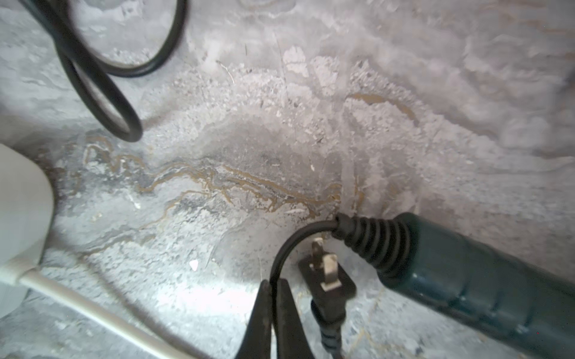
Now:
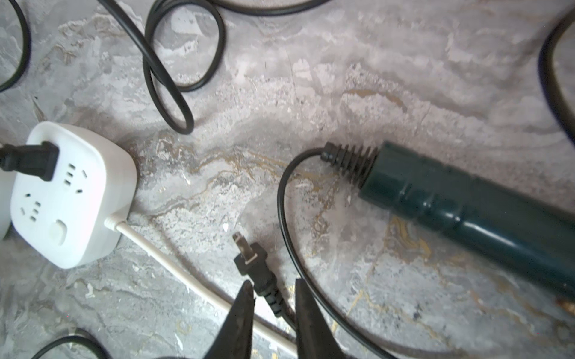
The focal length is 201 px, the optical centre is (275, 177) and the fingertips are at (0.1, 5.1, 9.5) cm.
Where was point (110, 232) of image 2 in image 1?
[8, 287]
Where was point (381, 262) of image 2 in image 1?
[384, 298]
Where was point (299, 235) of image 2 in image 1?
[291, 271]
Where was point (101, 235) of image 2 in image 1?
out of view
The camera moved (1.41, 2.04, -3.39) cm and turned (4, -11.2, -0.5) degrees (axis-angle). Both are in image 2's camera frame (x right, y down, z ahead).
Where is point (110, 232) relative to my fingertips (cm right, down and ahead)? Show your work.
Match in image 1: (8, 287)
Lens distortion: small
Without the rotation = (8, 287) rotated by (-4, 11.2, 0.5) degrees = (88, 280)
Disparity in y = 280 - 232 = 48 px
Pixels from centre = 280 - 177 = 103 px
Depth = (focal length * move down - pixels from centre * move ahead) / disparity = (201 * 2.04 - 103 * (-3.39)) / 48 = (410.04 - (-349.17)) / 48 = 759.21 / 48 = 15.8 cm
Right of the camera ≈ -13.0 cm
Down from the camera ≈ 4.1 cm
From the fingertips = (right, down, depth) - fingertips = (-13.0, 4.1, 15.8) - (0.1, 5.1, 9.5) = (-13.1, -1.0, 6.3) cm
Between the fingers? no
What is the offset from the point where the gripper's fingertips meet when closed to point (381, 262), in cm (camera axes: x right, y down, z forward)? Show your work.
Match in image 1: (384, 298)
Lens distortion: small
Without the rotation = (384, 298) rotated by (-4, 11.2, 0.5) degrees = (448, 339)
Disparity in y = 339 - 262 = 77 px
Pixels from centre = 339 - 177 = 162 px
Depth = (focal length * move down - pixels from centre * move ahead) / disparity = (201 * 2.04 - 162 * (-3.39)) / 77 = (410.04 - (-549.18)) / 77 = 959.22 / 77 = 12.5 cm
Right of the camera ≈ 6.6 cm
Down from the camera ≈ 5.0 cm
From the fingertips = (right, down, depth) - fingertips = (6.6, 5.0, 12.5) - (0.1, 5.1, 9.5) = (6.5, -0.1, 3.0) cm
Between the fingers? no
